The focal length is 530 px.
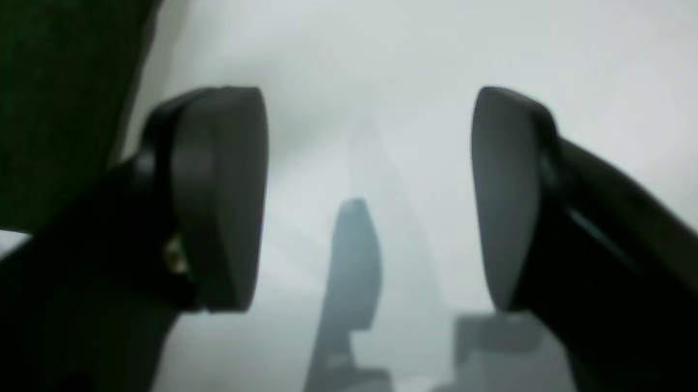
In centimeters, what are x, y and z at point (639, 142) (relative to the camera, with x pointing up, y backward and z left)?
(1.8, -17.1, -9.8)

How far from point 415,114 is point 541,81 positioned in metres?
0.049

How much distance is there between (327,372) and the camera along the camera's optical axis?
0.217 m

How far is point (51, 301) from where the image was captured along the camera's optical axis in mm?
66

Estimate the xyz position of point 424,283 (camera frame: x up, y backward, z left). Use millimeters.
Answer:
(-33, -202, -29)

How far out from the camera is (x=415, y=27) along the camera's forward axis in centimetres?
20.6

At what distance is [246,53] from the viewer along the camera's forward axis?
24.0 cm

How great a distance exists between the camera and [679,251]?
0.062m

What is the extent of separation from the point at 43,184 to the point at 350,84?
134 mm

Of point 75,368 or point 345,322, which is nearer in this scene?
point 75,368

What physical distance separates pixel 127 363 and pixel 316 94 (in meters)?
0.158

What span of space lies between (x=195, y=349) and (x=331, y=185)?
9.5 centimetres

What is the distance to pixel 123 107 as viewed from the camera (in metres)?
0.266

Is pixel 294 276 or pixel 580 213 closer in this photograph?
pixel 580 213

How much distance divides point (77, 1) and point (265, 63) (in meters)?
0.076

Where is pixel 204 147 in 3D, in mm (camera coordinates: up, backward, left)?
(8, -84, 22)

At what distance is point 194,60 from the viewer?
25.1 cm

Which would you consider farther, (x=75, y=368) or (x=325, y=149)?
(x=325, y=149)

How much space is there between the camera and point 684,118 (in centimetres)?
16.6

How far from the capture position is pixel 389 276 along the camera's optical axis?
208 millimetres
